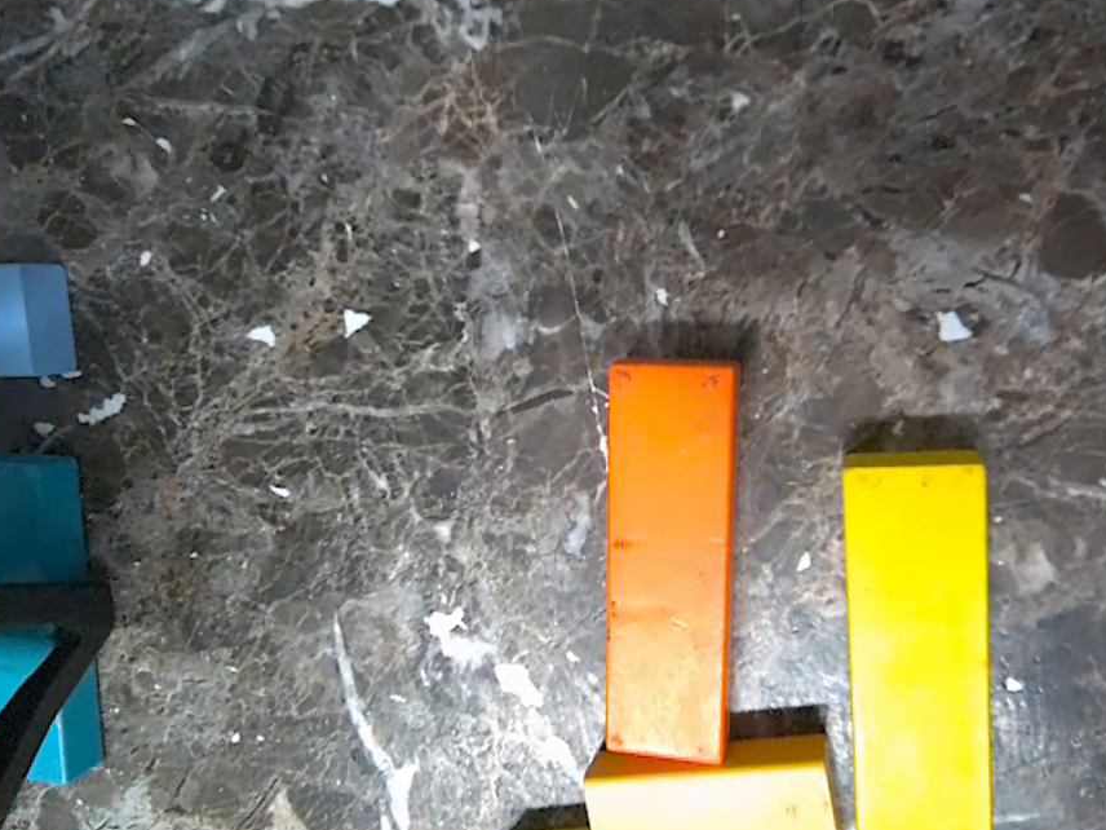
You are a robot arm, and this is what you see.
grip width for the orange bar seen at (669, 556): 3 centimetres
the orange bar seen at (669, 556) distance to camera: 20 centimetres
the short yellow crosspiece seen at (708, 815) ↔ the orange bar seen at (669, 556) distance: 6 centimetres
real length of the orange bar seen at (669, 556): 9 centimetres
